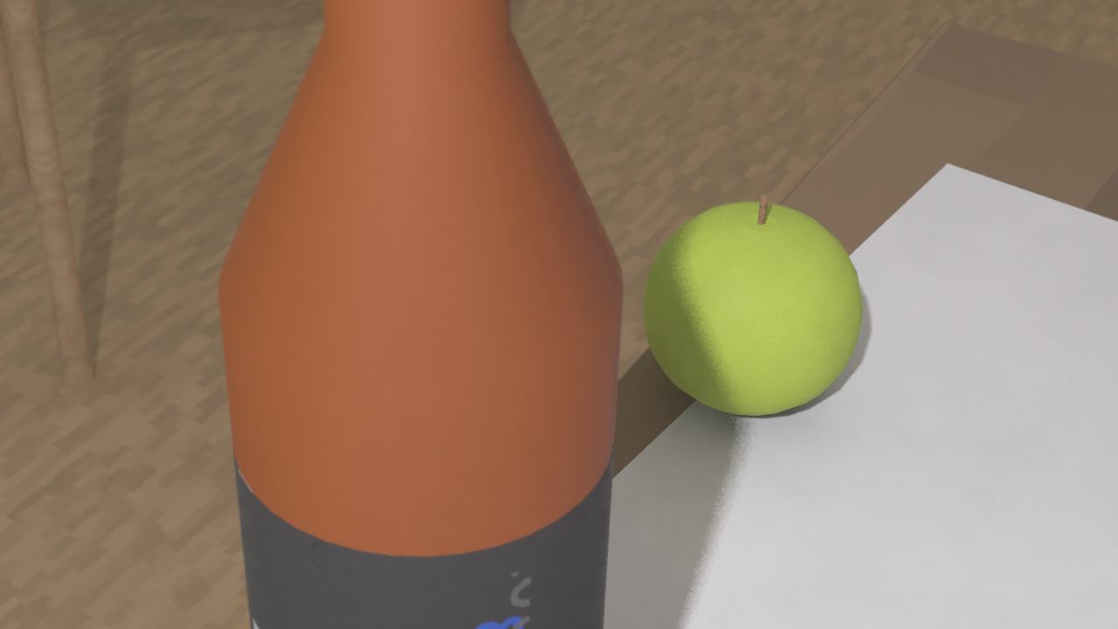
Depth reading at the surface at [153, 394]? Answer in a sentence.
Relative to the camera, the surface at [153, 394] sits at a depth of 1678 mm.
Which is at a greater distance from the camera, the surface at [506, 328] or the surface at [659, 300]? Answer in a sentence.
Looking at the surface at [506, 328] and the surface at [659, 300], the one further back is the surface at [659, 300].
The surface at [659, 300] is how far from the surface at [69, 126]? Answer in a sentence.
The Euclidean distance from the surface at [69, 126] to the surface at [659, 300] measures 1635 mm.
The surface at [981, 228] and the surface at [605, 535]: distance? Answer in a sentence.
The real-world distance between the surface at [981, 228] and the surface at [605, 535] is approximately 386 mm.
